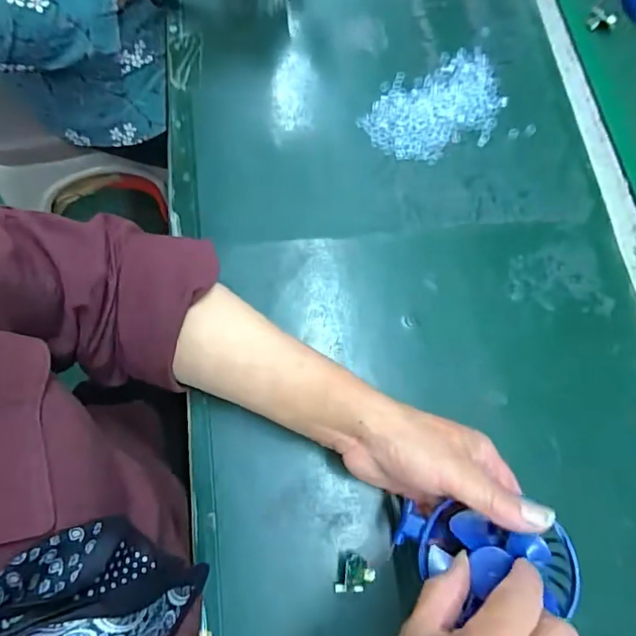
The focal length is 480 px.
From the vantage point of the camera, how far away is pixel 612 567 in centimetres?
35.8

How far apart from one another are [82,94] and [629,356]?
677 mm

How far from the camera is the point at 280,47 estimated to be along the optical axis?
1.741 ft

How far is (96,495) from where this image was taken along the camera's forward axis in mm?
265

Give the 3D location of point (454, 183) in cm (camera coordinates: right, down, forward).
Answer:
(13.1, -13.0, 46.3)

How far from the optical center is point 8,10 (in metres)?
0.407

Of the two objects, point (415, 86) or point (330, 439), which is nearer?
point (330, 439)

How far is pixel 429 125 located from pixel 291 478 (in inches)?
14.14

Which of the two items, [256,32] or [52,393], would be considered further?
[256,32]

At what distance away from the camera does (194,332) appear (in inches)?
13.34

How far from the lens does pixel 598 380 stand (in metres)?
0.408

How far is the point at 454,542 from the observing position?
30.8 centimetres

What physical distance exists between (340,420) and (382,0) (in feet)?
1.558

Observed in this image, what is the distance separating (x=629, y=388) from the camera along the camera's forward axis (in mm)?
404

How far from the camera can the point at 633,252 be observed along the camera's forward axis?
456mm

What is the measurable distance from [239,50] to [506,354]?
0.425 meters

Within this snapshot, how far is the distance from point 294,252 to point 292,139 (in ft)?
0.431

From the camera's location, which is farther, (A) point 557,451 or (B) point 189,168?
(B) point 189,168

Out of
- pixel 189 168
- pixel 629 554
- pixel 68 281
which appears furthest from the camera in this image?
pixel 189 168

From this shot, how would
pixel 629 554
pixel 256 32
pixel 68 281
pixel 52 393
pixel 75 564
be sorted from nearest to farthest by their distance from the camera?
pixel 75 564
pixel 52 393
pixel 68 281
pixel 629 554
pixel 256 32

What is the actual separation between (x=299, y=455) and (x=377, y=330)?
0.124 m

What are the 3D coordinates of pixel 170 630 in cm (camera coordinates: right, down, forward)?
(-8.5, 17.9, 27.3)

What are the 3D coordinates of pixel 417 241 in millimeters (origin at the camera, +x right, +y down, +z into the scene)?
(91, -71, 444)
